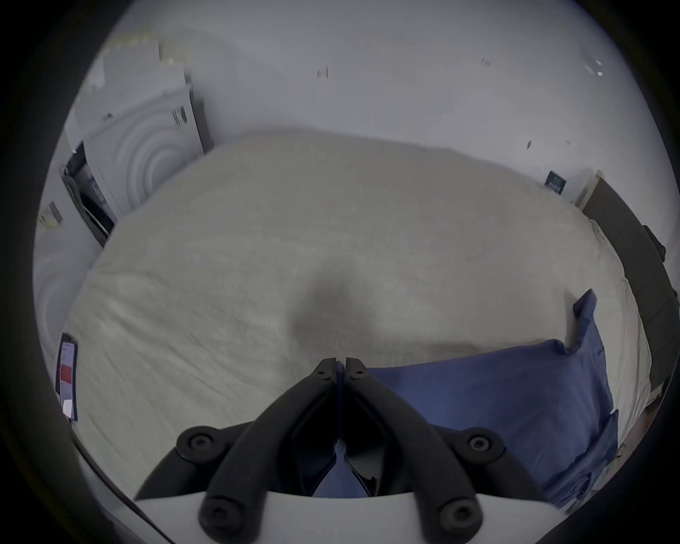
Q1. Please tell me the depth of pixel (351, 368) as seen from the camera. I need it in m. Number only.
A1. 0.095

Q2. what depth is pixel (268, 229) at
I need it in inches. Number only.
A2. 11.7

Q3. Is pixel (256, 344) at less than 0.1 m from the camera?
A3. no

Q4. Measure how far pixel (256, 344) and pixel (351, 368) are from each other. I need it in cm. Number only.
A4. 14.1

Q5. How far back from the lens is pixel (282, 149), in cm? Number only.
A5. 53.2

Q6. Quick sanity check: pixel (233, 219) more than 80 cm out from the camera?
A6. no

